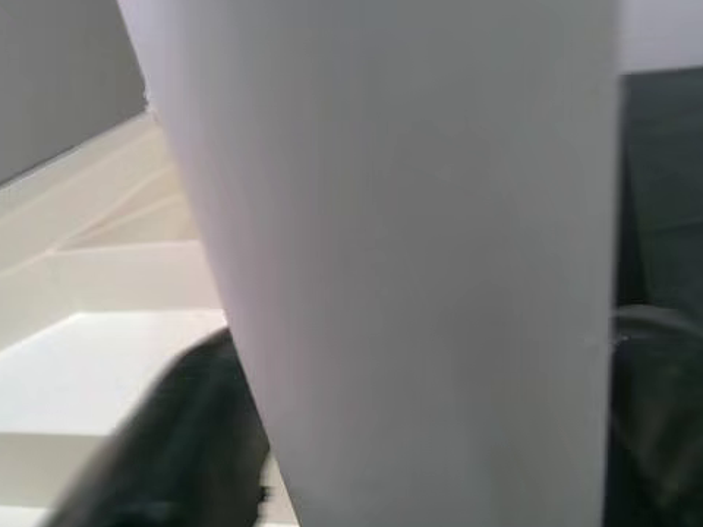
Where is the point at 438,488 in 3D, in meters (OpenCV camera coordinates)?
(0.009, 0.022, 0.057)

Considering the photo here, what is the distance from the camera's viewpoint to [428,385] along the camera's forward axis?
0.05 metres

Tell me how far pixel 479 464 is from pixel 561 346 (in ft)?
0.05

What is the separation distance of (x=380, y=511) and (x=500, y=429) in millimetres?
15

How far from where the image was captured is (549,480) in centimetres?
5.8

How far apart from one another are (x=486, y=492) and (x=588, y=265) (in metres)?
0.02

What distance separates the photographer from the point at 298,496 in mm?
66

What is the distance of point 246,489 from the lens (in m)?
0.07

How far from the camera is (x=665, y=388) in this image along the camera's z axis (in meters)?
0.06

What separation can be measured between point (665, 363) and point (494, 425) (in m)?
0.03

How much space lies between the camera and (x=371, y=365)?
5.4 centimetres

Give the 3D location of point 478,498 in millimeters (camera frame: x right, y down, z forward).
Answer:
(13, 23, 57)

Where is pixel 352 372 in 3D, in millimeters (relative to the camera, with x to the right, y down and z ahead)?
(0, 10, 55)

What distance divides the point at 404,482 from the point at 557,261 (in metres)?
0.03

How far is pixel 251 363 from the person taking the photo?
6.1 cm

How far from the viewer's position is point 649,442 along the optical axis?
0.06 m

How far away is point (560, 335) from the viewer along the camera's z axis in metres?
0.05
